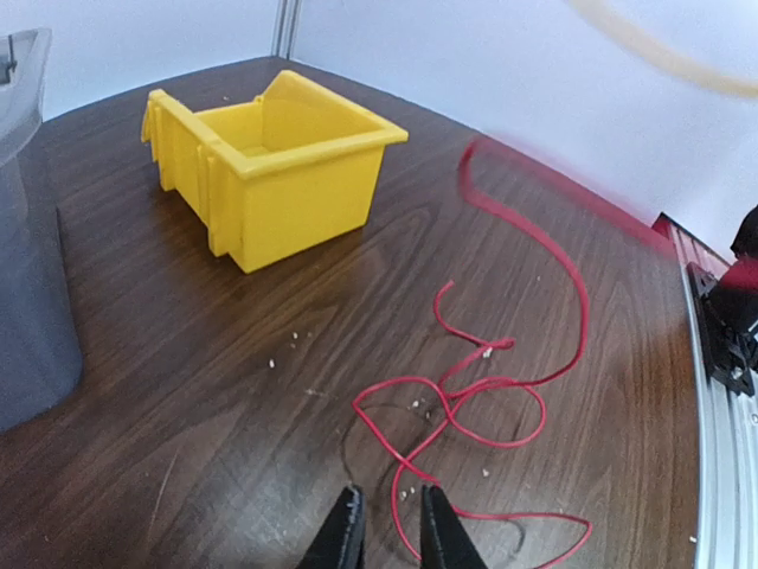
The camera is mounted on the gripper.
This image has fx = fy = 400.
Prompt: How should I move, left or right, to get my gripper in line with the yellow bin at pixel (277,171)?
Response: Left.

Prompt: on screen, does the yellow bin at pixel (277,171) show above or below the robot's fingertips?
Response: Above.

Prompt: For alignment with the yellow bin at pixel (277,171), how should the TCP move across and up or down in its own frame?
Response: Left by 2.3 inches; up by 2.6 inches.

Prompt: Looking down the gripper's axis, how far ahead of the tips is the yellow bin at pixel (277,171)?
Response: 5.3 inches.

